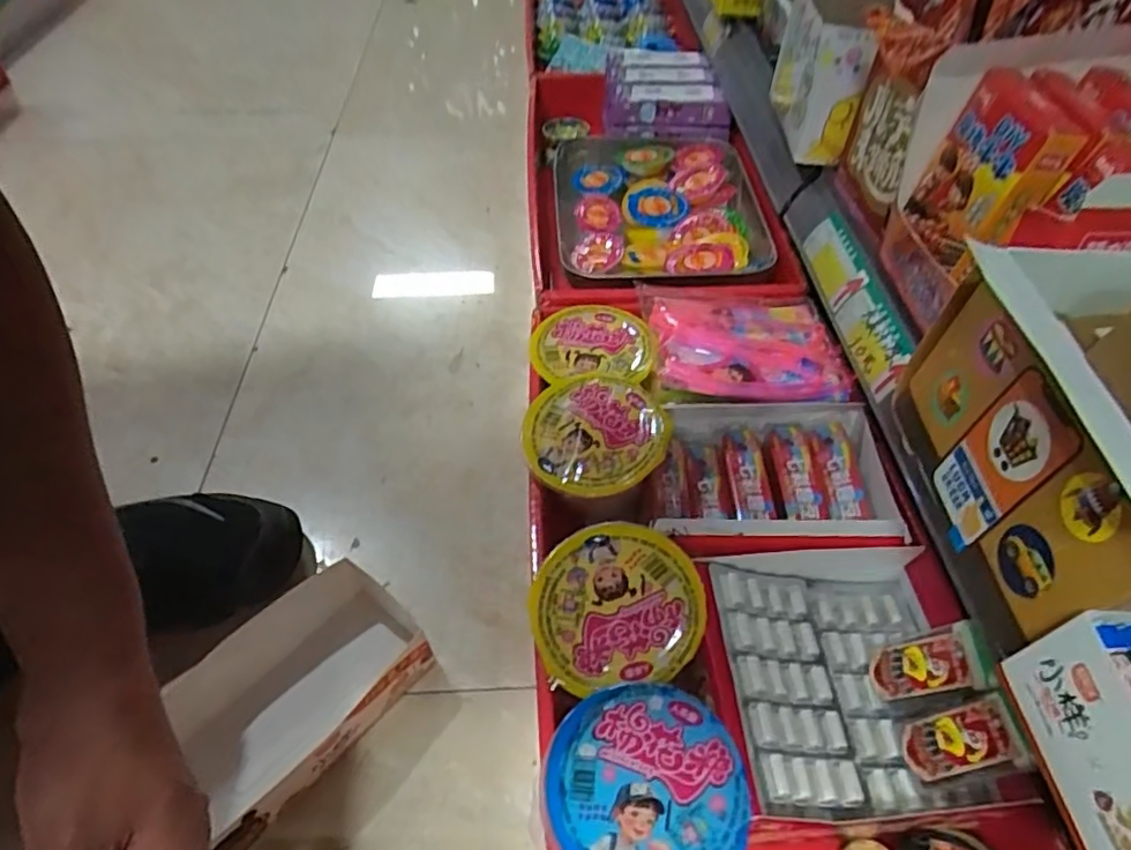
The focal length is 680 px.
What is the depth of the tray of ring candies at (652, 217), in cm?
68.9
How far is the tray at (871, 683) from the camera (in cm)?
36.5
